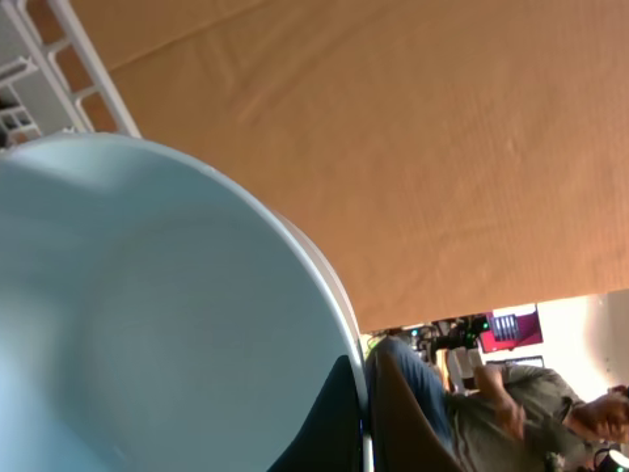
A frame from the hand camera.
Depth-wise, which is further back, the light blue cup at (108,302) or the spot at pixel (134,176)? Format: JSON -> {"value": "light blue cup at (108,302)"}
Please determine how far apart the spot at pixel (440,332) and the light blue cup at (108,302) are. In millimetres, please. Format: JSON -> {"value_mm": 2015}
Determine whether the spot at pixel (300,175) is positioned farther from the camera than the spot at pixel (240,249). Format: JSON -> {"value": true}
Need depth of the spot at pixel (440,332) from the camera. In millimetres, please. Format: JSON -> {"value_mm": 1986}
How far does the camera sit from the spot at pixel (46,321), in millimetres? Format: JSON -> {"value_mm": 132}
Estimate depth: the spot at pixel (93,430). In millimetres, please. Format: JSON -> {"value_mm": 135}
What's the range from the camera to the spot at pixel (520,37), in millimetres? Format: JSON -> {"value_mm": 366}
